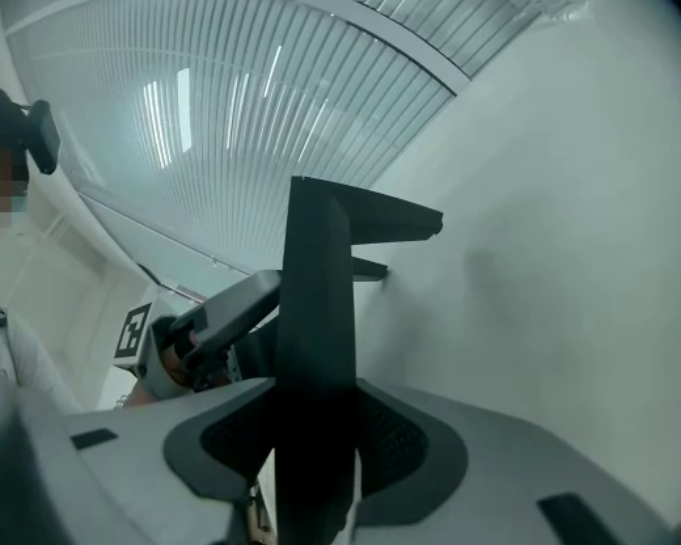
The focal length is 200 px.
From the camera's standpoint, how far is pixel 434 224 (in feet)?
0.501

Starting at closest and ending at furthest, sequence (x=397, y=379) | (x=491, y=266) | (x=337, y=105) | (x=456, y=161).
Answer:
(x=491, y=266) < (x=397, y=379) < (x=456, y=161) < (x=337, y=105)

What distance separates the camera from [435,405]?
68mm

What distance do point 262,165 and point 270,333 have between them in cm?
45.5

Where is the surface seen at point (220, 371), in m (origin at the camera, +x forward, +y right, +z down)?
(0.145, -0.106, 0.088)

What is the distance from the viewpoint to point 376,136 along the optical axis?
361mm

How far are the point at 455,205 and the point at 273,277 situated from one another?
0.642 ft

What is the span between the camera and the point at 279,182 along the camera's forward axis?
49.6cm

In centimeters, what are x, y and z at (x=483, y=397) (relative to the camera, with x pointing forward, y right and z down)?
(9.3, 8.9, 7.3)

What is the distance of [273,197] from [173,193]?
42.6 cm

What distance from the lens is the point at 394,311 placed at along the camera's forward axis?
0.212 m

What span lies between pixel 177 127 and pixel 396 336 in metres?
0.694

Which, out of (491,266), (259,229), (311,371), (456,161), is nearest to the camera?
(311,371)

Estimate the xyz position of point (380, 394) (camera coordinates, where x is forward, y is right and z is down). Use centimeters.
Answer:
(8.2, 2.0, 5.7)

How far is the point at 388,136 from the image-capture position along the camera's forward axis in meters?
0.355

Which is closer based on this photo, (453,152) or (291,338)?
(291,338)

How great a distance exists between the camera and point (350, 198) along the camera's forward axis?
0.132 metres

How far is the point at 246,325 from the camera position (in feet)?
0.391

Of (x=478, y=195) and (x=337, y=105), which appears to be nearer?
(x=478, y=195)

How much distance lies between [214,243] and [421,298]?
2.928 ft

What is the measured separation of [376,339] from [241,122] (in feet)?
1.717

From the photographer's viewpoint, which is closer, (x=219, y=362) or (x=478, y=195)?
(x=219, y=362)

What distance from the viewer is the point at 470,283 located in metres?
0.142
